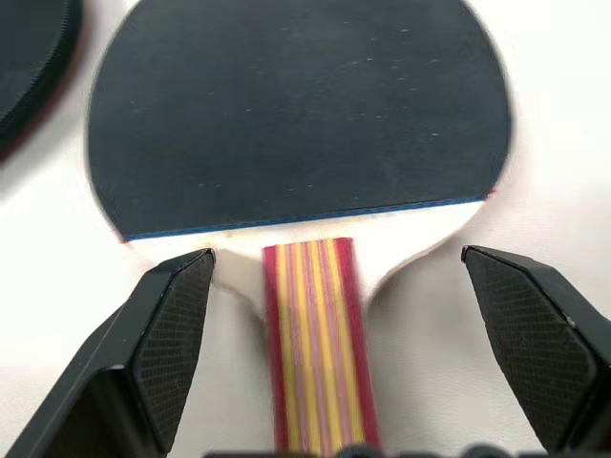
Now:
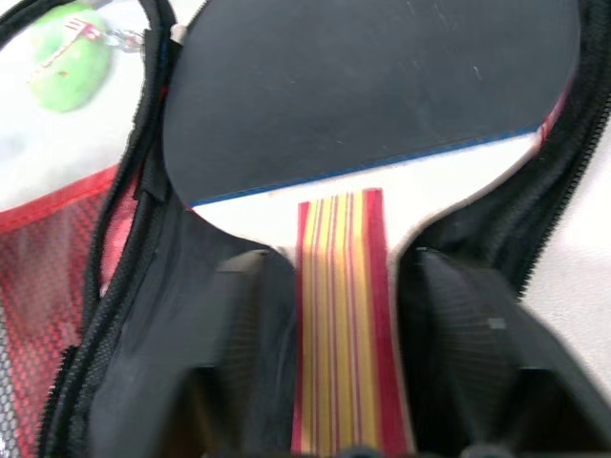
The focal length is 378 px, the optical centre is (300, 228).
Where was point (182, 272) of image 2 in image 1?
out of view
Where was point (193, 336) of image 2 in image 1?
on the gripper
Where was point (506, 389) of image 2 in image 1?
on the gripper
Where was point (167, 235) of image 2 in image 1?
out of view
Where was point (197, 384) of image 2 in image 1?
on the gripper
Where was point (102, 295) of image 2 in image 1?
out of view
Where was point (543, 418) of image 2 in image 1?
on the gripper
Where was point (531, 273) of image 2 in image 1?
out of view
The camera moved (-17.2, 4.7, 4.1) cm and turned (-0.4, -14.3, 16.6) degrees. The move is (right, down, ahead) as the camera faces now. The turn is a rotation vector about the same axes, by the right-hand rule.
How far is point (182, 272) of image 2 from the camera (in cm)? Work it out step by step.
Match in image 1: out of view, so can't triangulate
Depth by eye ≈ 13.3 cm
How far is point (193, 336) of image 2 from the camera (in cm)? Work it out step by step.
Match in image 1: it moves with the camera, so can't triangulate
Depth by eye ≈ 6.6 cm
